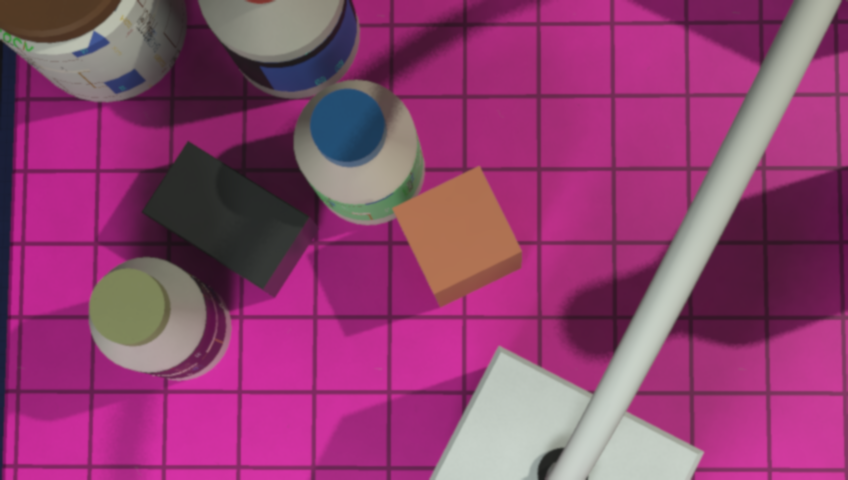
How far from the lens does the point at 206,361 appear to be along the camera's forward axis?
2.610 feet

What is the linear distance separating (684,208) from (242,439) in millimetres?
226

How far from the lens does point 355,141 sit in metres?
0.721

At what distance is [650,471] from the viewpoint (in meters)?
0.699

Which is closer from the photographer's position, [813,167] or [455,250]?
[455,250]

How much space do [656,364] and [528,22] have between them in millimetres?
168

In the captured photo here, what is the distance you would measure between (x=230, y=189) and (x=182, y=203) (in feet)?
0.072

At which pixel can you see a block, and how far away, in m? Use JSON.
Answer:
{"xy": [231, 219], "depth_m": 0.788}

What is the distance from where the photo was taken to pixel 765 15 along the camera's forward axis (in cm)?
82.9

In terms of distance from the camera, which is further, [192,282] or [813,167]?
[813,167]

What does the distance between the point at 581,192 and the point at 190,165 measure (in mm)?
177

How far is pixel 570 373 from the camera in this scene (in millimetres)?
813

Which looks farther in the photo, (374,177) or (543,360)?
(543,360)

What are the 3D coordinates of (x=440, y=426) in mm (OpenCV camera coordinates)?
(7, 84, 813)

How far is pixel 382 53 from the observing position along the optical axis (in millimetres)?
836

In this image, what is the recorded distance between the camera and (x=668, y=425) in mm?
808

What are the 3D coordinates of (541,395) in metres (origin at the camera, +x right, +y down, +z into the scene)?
(0.046, 0.061, 0.705)

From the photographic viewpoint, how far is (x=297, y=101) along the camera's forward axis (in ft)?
2.740
